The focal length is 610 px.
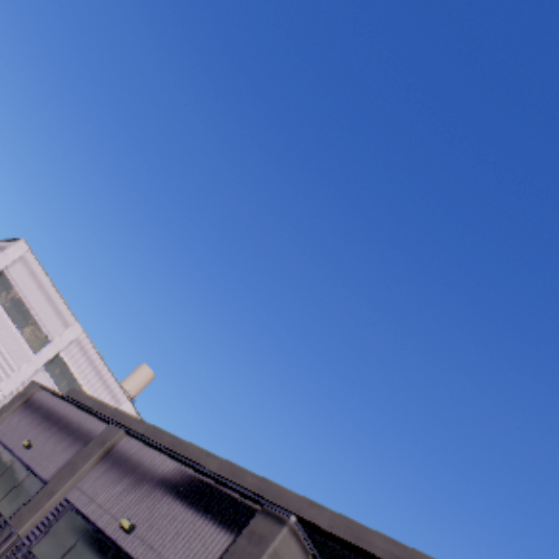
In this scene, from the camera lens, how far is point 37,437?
75.7 feet

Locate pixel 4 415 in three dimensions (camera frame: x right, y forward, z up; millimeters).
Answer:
(-11410, 25522, -5376)

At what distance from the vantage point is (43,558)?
17.5m

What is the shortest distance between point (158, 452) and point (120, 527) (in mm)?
2482

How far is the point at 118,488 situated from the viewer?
60.0ft

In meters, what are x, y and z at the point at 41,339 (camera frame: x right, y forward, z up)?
(-18.84, 47.80, -4.34)

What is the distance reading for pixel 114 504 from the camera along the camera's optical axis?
17.8m

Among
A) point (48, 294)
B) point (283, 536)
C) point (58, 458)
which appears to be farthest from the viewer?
point (48, 294)

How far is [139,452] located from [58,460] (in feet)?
12.0

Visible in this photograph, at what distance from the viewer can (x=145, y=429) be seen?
34.8 metres

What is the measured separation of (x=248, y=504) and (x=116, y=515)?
4172mm

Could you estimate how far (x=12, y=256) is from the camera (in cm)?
4548

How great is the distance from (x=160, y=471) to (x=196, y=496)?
195 centimetres

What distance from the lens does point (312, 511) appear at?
82.1 feet

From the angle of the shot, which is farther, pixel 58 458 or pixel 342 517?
pixel 342 517

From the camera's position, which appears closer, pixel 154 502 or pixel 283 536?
pixel 283 536

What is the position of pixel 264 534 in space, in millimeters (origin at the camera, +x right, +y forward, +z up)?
(-483, 14286, -5146)

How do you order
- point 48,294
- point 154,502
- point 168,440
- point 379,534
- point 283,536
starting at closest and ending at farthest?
point 283,536 < point 154,502 < point 379,534 < point 168,440 < point 48,294

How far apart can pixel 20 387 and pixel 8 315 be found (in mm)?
5409

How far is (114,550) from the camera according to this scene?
1649 centimetres

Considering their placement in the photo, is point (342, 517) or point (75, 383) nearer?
point (342, 517)

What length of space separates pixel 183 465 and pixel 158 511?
1.41 meters

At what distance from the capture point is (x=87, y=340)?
165 feet
